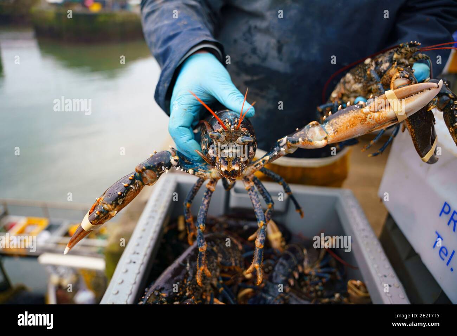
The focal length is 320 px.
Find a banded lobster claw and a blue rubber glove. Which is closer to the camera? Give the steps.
Banded lobster claw: at (366, 116), depth ≈ 31.5 cm
Blue rubber glove: at (205, 89), depth ≈ 40.4 cm
Compare the depths: 31.5 < 40.4
Closer to the camera: banded lobster claw
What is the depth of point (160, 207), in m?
0.568
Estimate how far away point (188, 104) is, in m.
0.404
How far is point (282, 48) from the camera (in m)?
0.552
